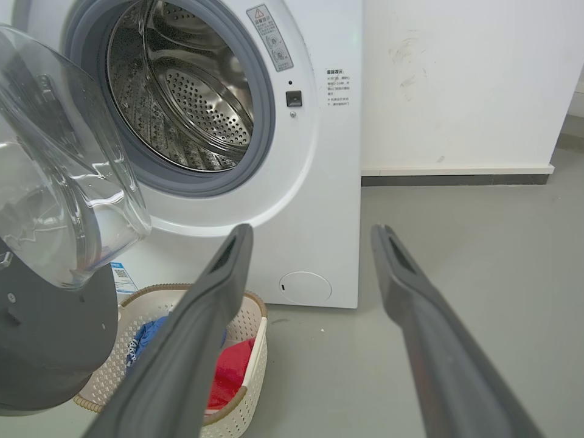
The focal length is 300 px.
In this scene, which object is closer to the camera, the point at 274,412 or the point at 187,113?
the point at 274,412

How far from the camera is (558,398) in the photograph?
1.634ft

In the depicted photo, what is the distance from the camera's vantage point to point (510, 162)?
3.287 feet

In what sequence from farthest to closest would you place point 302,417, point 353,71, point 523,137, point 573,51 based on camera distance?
point 523,137 > point 573,51 > point 302,417 > point 353,71

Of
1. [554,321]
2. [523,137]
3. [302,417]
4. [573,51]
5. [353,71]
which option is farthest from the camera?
[523,137]

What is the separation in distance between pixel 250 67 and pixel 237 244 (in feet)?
1.284

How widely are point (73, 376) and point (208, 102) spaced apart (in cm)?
77.0

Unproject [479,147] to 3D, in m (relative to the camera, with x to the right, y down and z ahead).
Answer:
(0.639, -0.245, 0.990)

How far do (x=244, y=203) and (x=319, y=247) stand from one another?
0.163 m

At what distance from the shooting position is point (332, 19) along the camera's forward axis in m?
0.357

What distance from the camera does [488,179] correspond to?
1.045 metres

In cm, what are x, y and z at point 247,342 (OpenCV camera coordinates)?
(-7.9, 22.1, 54.6)

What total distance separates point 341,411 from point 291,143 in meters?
0.479

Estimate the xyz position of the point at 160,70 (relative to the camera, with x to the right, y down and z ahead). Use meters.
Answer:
(-0.359, -0.404, 0.827)

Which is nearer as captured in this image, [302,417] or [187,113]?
[302,417]

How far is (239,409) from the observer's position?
1.462ft

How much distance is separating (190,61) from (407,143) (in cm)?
72.5

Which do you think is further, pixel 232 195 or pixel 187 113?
pixel 187 113

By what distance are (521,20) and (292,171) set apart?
83.8 centimetres

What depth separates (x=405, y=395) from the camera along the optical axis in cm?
54.2

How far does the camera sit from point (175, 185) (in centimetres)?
57.7

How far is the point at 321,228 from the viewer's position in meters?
0.550

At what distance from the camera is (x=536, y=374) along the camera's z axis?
1.765 feet
